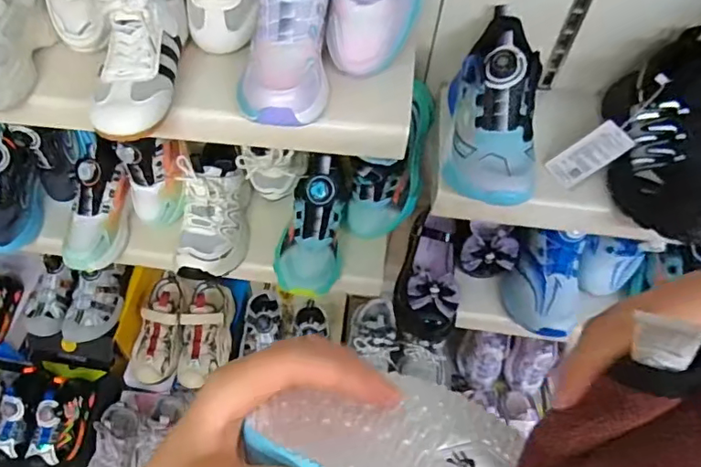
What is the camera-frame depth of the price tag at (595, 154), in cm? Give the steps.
Opposite edges: (555, 179), (624, 130)
True size parallel to the image plane: about 9.5 cm
Size in the image = sqrt((624 - 555)^2 + (179 - 130)^2) = 85 px
Focal length: about 520 px
Distance = focal length * true size / size in the image = 520 * 9.5 / 85 = 58.1 cm
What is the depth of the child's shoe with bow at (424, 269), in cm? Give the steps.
Opposite edges: (443, 217), (419, 340)
True size parallel to the image plane: about 19.0 cm
Size in the image = sqrt((443 - 419)^2 + (340 - 217)^2) = 125 px
Distance = focal length * true size / size in the image = 520 * 19.0 / 125 = 79.0 cm
